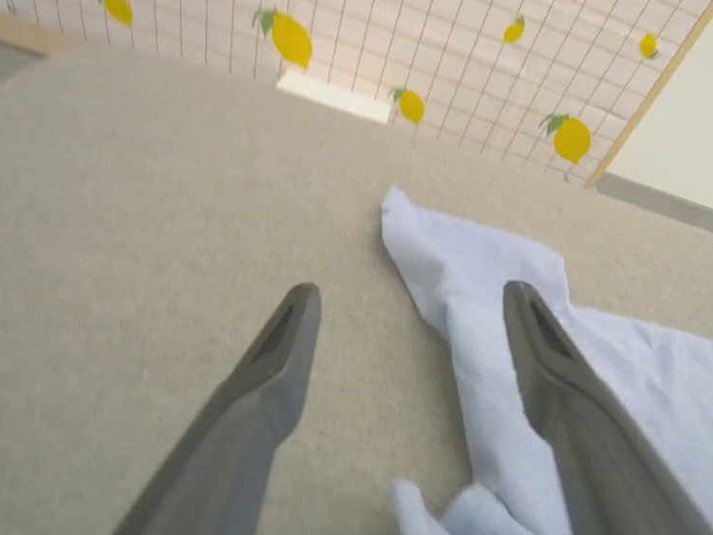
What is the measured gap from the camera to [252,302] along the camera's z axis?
0.271m

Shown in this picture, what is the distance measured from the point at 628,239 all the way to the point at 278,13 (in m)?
0.753

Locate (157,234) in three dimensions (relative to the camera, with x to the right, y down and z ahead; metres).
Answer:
(-0.120, -0.021, 0.292)

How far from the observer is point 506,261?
0.318m

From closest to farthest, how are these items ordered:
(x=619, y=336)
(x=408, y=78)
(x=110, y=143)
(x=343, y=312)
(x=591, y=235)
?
(x=343, y=312) → (x=619, y=336) → (x=110, y=143) → (x=591, y=235) → (x=408, y=78)

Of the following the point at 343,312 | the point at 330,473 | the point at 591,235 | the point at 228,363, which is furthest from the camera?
the point at 591,235

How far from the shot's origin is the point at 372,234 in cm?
32.7

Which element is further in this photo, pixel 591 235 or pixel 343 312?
pixel 591 235

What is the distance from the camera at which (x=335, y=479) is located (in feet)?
0.718

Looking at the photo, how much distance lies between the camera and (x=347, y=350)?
0.860 ft

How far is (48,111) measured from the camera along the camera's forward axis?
361 mm

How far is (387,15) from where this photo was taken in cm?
83.7

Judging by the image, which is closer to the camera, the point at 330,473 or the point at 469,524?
the point at 469,524

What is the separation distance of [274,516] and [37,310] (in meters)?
0.158

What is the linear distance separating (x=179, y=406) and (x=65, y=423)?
4.7 centimetres

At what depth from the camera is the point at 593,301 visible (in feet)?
1.087

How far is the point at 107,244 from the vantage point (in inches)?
11.02

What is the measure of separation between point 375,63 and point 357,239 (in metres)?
0.694

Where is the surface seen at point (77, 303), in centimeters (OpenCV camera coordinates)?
(-14.5, 1.9, 25.2)

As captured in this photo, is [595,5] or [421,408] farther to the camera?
[595,5]

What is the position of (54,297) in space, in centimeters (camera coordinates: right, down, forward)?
(-15.7, 1.5, 25.2)

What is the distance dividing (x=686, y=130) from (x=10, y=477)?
51.59 inches

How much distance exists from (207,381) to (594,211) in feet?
1.243
